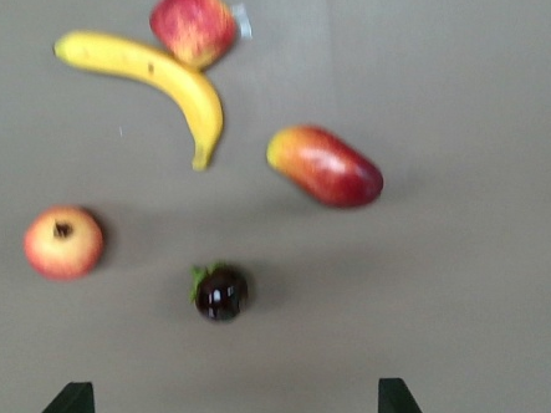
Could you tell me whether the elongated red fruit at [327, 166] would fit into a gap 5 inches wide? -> yes
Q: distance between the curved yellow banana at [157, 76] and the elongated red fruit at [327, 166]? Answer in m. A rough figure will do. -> Around 0.19 meters, point to point.
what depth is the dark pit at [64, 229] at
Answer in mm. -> It's about 479 millimeters away.
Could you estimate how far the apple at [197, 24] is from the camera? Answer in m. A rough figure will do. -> Approximately 0.43 meters.
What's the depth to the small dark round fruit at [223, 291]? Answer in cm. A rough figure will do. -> It's 51 centimeters away.
